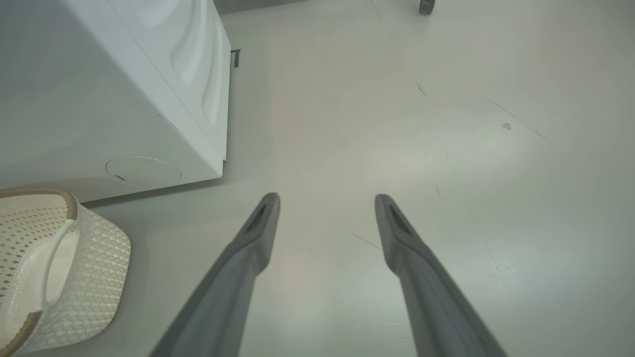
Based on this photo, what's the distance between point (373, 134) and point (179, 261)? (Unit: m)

0.452 meters

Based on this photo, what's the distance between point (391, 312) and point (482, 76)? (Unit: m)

0.585 meters

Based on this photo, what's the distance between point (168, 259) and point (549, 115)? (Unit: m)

0.835 meters

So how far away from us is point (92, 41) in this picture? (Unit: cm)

22.3 centimeters

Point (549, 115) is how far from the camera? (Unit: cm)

51.4 centimeters

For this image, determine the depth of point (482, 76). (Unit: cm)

58.5 centimeters

